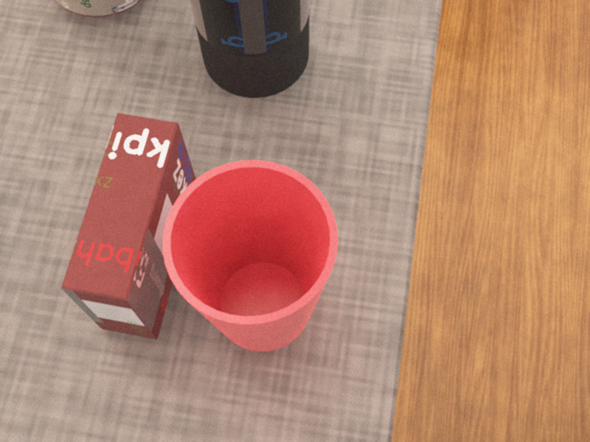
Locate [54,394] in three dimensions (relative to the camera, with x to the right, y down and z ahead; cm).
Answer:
(-11.4, 8.2, 36.6)

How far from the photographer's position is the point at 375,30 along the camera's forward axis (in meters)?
0.441

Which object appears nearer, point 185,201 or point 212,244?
point 185,201

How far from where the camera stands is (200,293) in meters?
0.331

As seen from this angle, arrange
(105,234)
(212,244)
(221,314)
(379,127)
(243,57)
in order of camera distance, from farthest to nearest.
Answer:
(379,127) > (243,57) > (212,244) > (105,234) > (221,314)

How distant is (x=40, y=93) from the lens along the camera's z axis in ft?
1.407

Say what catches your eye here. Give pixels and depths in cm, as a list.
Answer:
- box (130, 227): 32.3 cm

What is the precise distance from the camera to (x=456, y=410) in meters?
1.215

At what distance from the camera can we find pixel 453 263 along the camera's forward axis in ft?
4.288

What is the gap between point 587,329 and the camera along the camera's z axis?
4.136ft

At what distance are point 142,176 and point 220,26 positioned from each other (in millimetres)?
88

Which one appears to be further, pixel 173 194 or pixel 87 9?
pixel 87 9

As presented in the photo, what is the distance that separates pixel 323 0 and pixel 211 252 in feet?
0.600

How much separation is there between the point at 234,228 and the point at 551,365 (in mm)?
1018

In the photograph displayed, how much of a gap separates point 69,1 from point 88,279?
19.3 cm

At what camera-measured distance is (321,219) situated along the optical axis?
0.307 m

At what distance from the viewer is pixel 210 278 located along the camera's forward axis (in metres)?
0.357

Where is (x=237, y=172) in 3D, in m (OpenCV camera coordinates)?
(-0.023, -0.019, 0.311)
